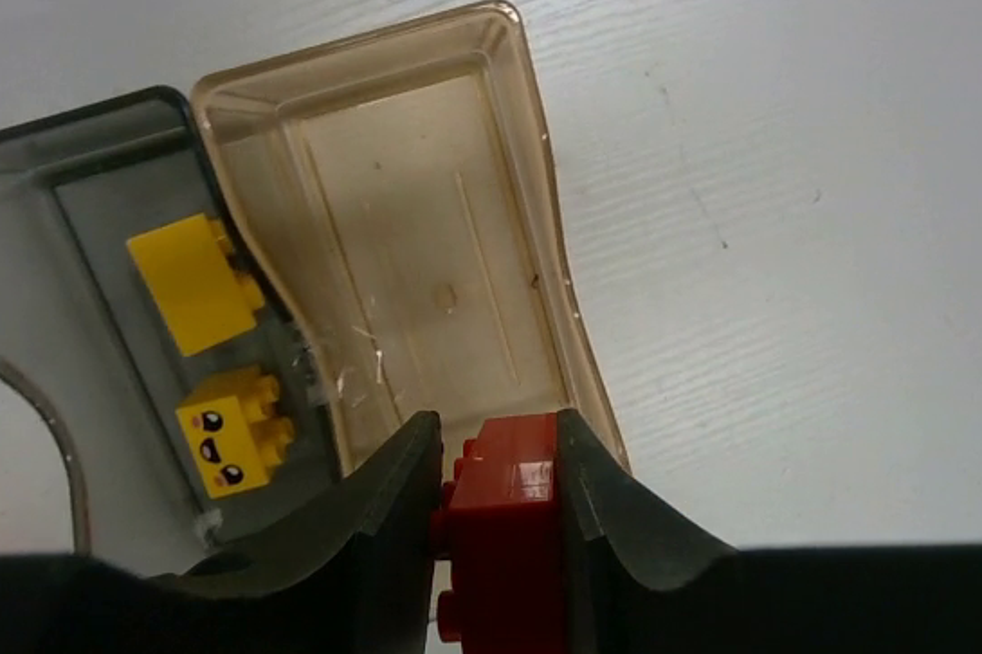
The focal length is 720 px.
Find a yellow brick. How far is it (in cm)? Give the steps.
Position in the image: (206, 301)
Edge pixels: (170, 224), (228, 338)
Apparent size = sqrt((228 - 170)^2 + (338 - 224)^2) = 128 px
Actual size ≈ 3.1 cm
Distance = focal length * actual size / apparent size = 720 * 3.1 / 128 = 17.4 cm
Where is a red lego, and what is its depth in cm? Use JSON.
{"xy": [498, 521], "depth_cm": 11.7}
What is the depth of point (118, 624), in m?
0.037
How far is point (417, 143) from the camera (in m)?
0.234
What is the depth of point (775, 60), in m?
0.240
